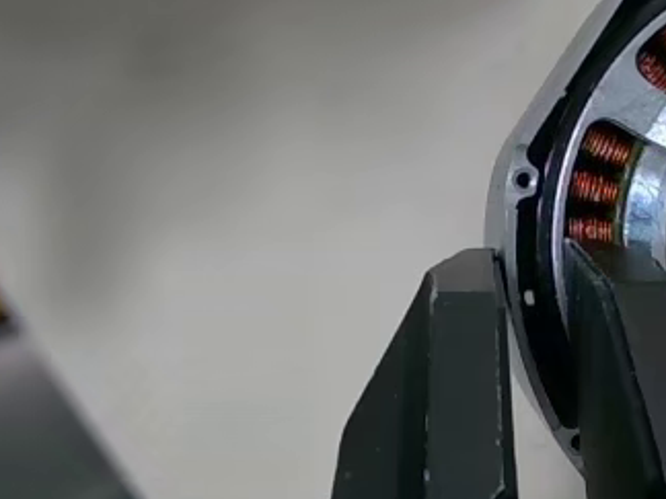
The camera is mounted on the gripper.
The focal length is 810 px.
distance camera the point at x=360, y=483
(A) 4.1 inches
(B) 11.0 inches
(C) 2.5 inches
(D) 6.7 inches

(C)

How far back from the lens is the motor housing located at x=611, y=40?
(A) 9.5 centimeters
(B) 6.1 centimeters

(A)

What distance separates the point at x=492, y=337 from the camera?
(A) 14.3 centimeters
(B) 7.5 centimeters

(B)

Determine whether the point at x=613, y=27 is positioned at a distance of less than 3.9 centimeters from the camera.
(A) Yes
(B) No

(B)

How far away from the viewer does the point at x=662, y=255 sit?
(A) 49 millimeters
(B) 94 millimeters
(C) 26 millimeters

(B)

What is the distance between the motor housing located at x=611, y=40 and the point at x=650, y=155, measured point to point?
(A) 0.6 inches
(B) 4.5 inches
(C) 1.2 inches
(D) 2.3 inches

(A)

